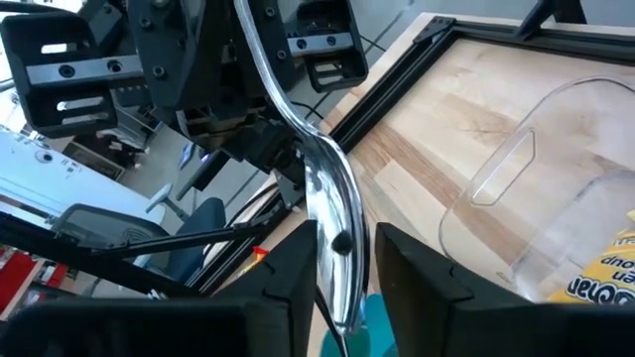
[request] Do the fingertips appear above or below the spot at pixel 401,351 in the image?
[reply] In the image, the fingertips are above the spot at pixel 401,351.
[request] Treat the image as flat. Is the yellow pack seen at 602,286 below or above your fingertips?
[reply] In the image, the yellow pack seen at 602,286 is below the fingertips.
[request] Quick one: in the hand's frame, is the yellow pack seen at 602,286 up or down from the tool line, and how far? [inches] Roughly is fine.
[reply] Move 3 in down.
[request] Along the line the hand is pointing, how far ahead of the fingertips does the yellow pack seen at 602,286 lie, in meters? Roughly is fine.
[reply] 0.07 m forward.
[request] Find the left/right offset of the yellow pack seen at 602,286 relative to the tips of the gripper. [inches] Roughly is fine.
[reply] Approximately 7 in right.
